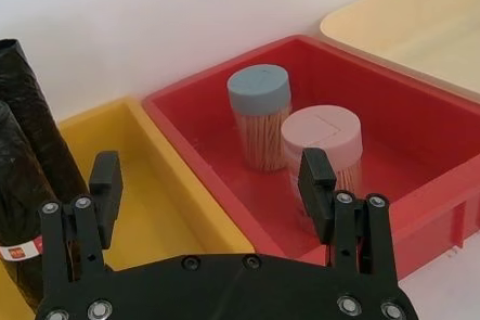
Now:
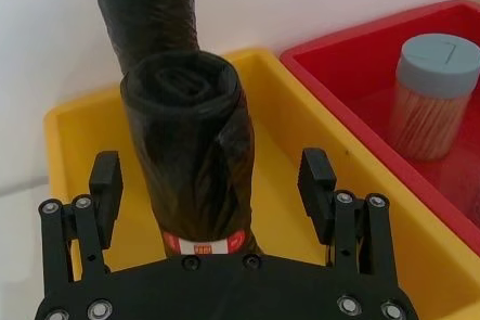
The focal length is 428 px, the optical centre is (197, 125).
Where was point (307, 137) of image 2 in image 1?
[159, 163]
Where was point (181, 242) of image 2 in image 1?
[2, 248]
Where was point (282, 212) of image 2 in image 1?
[148, 231]
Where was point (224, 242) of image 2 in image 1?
[34, 243]
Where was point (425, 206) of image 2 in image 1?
[215, 199]
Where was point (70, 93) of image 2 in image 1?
out of view
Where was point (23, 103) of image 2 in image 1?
out of view
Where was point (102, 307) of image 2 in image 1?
on the gripper
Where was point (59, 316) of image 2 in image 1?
on the gripper
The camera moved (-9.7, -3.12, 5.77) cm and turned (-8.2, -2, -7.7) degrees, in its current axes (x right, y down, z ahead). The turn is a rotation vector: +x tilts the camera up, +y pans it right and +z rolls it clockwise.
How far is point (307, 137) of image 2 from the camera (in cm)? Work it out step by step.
In image 1: (159, 163)
Lens distortion: small
Corrected for the turn = (159, 163) rotated by (8.2, 2, 7.7) degrees = (173, 97)
Parallax in x = 173 - 307 = -134 px
Pixels from centre = 173 - 197 = -24 px
Depth = (focal length × move right - pixels from centre × move ahead) / parallax = (428 × (-9.7) - (-24) × 5.77) / (-134) = (-4151.6 - (-138.48)) / (-134) = -4013.12 / (-134) = 29.9 cm
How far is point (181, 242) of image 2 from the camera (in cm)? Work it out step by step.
In image 1: (2, 248)
Lens distortion: small
Corrected for the turn = (2, 248) rotated by (8.2, 2, 7.7) degrees = (14, 158)
Parallax in x = 14 - 181 = -167 px
Pixels from centre = 14 - 197 = -183 px
Depth = (focal length × move right - pixels from centre × move ahead) / parallax = (428 × (-9.7) - (-183) × 5.77) / (-167) = (-4151.6 - (-1055.91)) / (-167) = -3095.69 / (-167) = 18.5 cm
